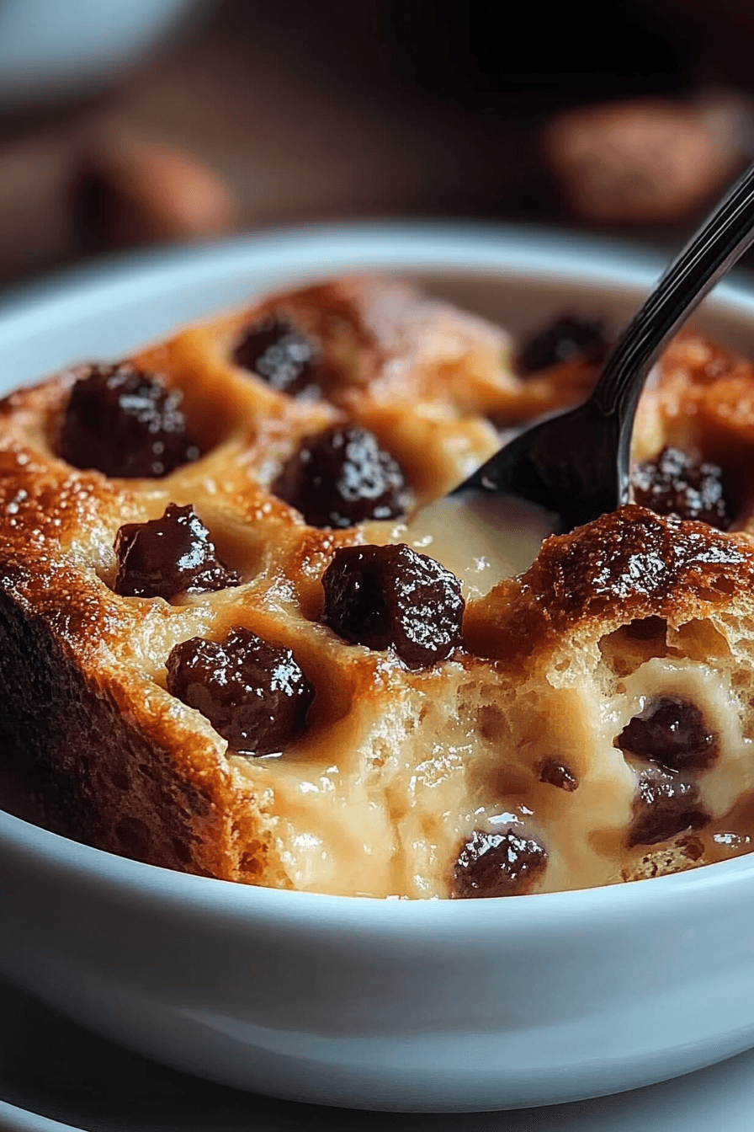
Operator: How long is it, the raisin seen at (x=242, y=690) (cm)?
Robot: 1.6 cm.
